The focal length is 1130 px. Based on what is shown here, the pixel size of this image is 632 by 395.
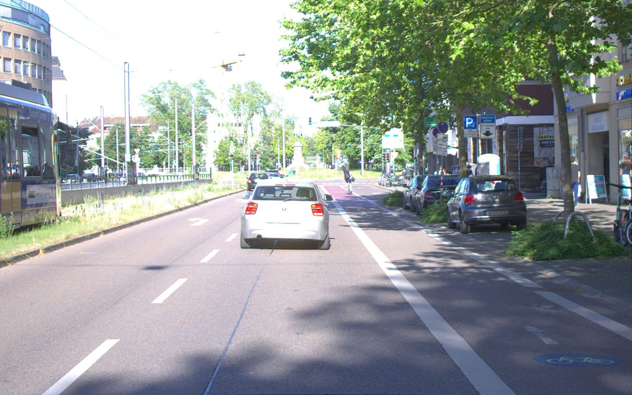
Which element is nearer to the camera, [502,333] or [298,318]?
[502,333]

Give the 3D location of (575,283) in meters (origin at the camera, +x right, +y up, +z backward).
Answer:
(3.92, -1.35, -16.91)

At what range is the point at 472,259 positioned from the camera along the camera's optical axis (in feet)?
70.3

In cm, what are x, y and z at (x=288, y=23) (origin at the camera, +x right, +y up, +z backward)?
(-76, 508, -3398)

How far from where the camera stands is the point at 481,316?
507 inches

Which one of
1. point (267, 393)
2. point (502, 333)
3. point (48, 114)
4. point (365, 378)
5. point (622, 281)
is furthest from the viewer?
point (48, 114)

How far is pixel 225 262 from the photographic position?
19776 mm

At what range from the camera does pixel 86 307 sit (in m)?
13.2

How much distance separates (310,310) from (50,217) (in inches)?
532

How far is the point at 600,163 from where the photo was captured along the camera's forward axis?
45238 mm

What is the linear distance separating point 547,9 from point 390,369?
41.9 feet

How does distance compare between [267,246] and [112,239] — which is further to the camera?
[112,239]

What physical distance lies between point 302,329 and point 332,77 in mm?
21161

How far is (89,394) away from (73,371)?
36.8 inches

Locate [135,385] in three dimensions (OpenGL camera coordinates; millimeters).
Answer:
(-1347, -1439, -8519)

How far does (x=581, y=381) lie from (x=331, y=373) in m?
1.95

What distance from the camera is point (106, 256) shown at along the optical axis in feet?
69.1

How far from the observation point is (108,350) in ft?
33.0

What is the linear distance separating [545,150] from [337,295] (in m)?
50.5

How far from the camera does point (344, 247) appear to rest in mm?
24821

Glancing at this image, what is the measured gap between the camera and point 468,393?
27.0 ft

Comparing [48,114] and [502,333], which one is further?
[48,114]

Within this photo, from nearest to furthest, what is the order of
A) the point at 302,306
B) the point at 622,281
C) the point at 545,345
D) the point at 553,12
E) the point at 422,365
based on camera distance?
1. the point at 422,365
2. the point at 545,345
3. the point at 302,306
4. the point at 622,281
5. the point at 553,12
